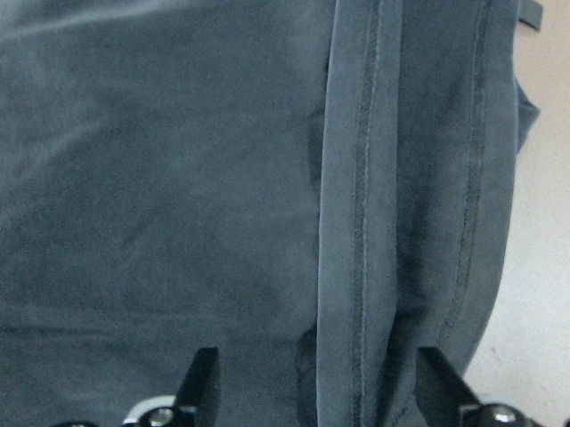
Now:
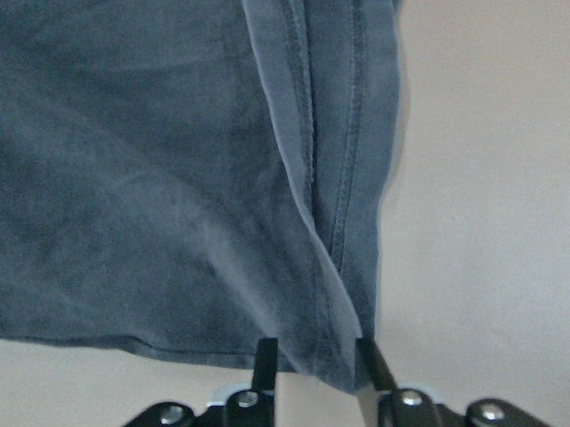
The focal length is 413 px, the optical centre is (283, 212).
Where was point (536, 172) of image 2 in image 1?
out of view
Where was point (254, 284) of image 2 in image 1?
out of view
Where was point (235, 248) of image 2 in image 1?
out of view
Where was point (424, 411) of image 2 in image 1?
on the gripper
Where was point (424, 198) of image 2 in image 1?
out of view
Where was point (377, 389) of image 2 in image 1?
on the gripper
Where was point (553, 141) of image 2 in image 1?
out of view
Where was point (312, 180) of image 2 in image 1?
out of view
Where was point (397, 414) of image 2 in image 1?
on the gripper
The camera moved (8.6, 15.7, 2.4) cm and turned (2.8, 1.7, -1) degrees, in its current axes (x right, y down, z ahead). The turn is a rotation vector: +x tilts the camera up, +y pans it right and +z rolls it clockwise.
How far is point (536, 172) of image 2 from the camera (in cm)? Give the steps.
Match in image 1: out of view, so can't triangulate
Depth ≈ 18.6 cm
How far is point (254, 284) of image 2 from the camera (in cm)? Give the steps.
Match in image 1: out of view, so can't triangulate
Depth ≈ 17.8 cm
